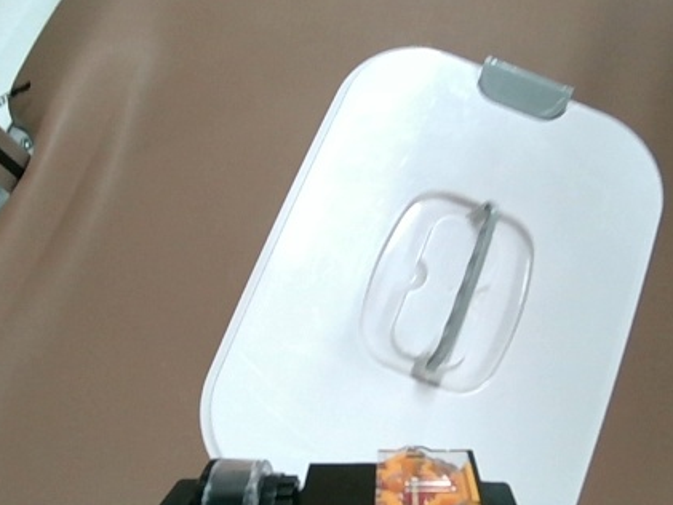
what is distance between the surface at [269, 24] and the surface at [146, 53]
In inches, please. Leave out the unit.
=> 4.8
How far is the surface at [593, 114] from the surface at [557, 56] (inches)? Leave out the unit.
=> 8.6
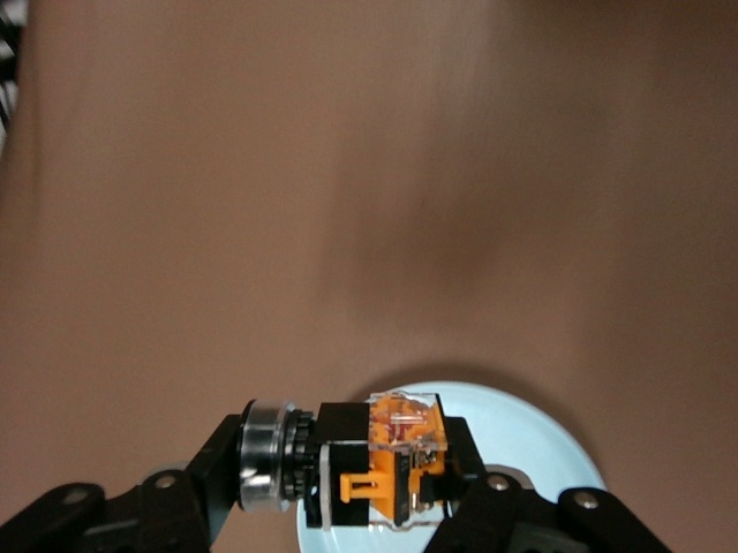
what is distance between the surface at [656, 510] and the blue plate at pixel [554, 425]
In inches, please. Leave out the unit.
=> 3.3
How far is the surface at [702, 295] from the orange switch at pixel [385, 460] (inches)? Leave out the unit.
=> 8.5
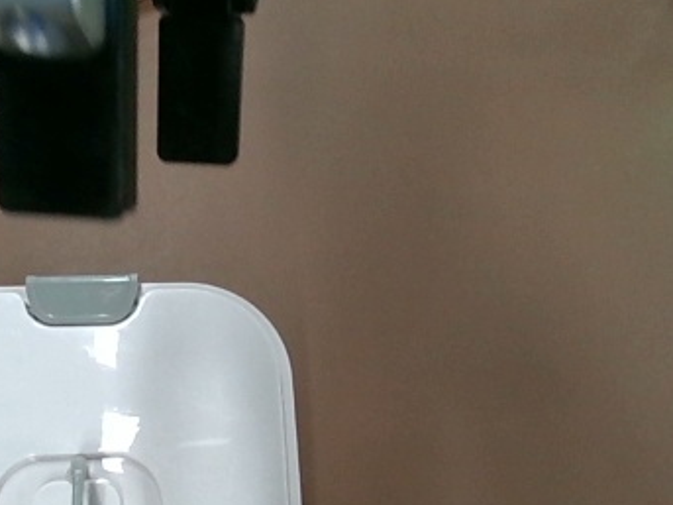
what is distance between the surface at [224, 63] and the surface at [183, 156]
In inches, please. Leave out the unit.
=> 1.1
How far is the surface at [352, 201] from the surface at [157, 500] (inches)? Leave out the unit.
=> 13.1
